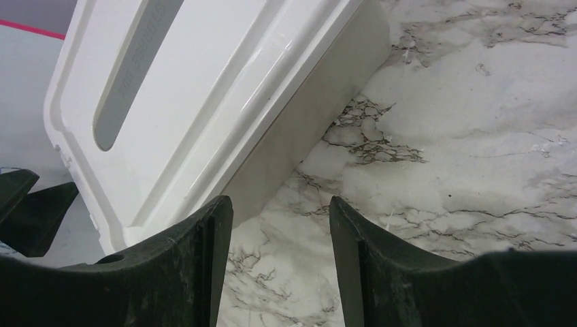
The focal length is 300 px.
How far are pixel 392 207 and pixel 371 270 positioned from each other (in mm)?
214

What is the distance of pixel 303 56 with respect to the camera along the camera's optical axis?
0.477 feet

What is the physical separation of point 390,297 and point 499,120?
0.742 ft

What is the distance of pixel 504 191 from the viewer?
22.4 cm

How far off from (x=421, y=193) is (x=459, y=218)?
1.37 inches

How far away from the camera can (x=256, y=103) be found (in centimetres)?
15.5

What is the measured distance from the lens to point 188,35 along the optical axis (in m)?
0.179

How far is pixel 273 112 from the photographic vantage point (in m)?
0.160

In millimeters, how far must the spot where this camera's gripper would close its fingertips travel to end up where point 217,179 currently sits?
49

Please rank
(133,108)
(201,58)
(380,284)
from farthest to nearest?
(133,108), (201,58), (380,284)

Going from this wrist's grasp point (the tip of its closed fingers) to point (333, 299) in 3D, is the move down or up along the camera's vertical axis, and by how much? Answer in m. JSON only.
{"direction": "down", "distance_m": 0.120}

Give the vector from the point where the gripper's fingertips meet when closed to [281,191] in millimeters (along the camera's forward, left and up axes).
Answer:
(185, 5, -10)

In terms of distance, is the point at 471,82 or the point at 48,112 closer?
the point at 471,82

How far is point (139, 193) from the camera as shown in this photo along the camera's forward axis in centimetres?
20.9

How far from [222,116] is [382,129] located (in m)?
0.163

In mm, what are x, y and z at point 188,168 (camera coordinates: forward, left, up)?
(183, 63, -2)

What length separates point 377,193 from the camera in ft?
0.908

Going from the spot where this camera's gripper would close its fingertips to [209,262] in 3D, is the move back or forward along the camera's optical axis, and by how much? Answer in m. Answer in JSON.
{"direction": "back", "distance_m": 0.042}

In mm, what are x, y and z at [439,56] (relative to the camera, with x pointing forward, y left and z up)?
(245, -125, 91)

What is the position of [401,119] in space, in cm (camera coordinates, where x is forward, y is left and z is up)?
(26.3, -9.9, 4.1)

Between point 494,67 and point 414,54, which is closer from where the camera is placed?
point 494,67

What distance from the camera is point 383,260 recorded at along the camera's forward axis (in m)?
0.069

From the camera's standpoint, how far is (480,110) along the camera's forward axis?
23.1 cm

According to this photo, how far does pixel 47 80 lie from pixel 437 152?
0.438 meters

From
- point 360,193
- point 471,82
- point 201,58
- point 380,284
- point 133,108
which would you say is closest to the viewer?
point 380,284

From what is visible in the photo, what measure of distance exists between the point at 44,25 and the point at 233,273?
14.79 inches

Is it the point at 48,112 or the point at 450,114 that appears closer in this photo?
the point at 450,114
